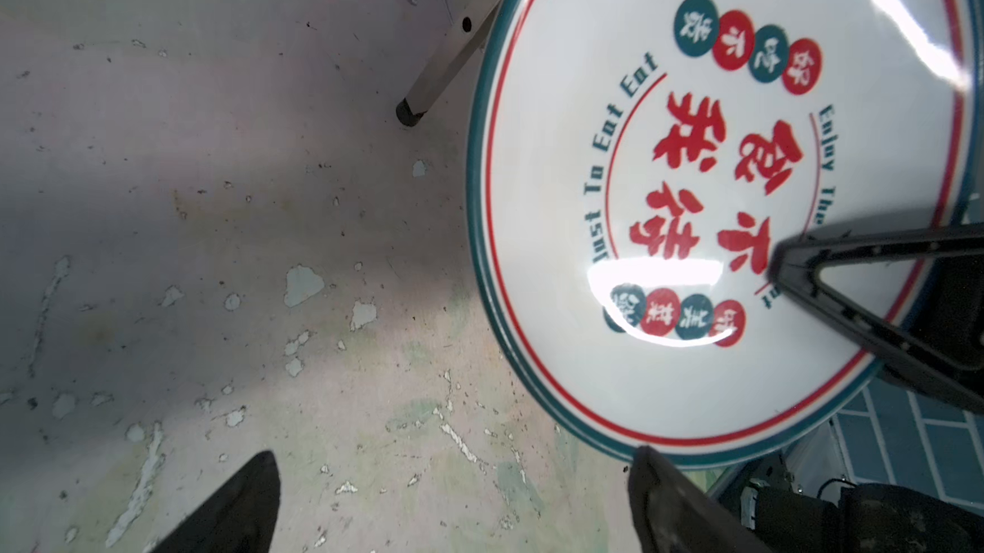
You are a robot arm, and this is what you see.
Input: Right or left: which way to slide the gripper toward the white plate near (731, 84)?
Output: right
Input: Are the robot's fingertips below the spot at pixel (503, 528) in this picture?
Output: no
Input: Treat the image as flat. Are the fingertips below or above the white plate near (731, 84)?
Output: below
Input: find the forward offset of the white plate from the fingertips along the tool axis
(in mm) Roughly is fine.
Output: 81
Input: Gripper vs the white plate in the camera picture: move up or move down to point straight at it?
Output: up
